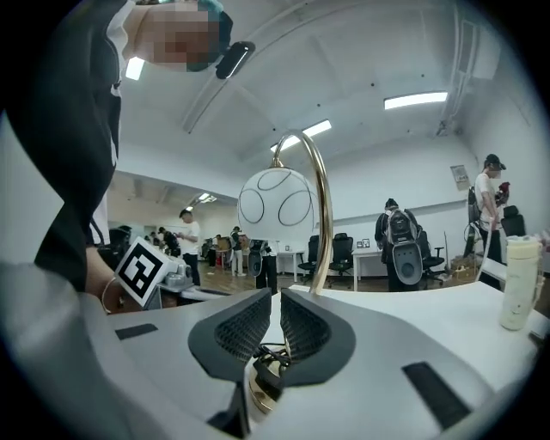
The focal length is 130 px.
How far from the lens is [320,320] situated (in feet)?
0.229

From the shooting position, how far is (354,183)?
2658 millimetres

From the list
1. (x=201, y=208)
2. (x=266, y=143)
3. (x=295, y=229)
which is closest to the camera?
(x=295, y=229)

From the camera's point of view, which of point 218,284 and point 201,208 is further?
point 201,208

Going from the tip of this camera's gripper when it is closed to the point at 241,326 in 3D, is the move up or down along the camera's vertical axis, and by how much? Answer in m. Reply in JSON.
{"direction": "down", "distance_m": 0.045}

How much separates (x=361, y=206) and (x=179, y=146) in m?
3.979

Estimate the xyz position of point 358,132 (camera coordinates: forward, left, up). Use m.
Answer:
(2.171, -1.800, 1.966)

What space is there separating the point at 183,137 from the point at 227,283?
3.491m

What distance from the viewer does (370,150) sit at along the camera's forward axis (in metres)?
2.375

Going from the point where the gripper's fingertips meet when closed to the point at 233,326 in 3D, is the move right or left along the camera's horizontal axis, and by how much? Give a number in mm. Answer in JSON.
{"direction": "left", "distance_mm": 33}

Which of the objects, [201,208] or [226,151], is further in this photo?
[201,208]

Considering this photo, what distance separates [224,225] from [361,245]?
5121 mm

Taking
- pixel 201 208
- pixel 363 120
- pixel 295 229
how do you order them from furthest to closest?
pixel 201 208 > pixel 363 120 > pixel 295 229

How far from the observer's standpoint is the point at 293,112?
1.971 meters

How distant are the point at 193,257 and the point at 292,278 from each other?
2.411 m

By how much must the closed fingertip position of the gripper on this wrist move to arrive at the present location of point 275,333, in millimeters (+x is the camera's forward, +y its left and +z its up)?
(219, -8, -277)

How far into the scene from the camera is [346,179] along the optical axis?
2.765 m

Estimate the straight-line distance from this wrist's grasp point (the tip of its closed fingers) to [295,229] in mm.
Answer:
75

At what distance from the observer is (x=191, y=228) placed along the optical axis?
203.0cm

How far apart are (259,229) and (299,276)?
3482mm

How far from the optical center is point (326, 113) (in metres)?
1.900

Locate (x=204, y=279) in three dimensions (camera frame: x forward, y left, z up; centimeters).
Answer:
(323.4, 197.0, -156.8)

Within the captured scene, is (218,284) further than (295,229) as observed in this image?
Yes

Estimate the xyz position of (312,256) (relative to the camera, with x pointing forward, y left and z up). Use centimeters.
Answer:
(310.3, -92.4, -80.8)

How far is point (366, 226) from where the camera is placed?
8.325 feet

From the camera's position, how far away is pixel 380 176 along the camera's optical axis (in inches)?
89.97

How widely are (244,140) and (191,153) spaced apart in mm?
1213
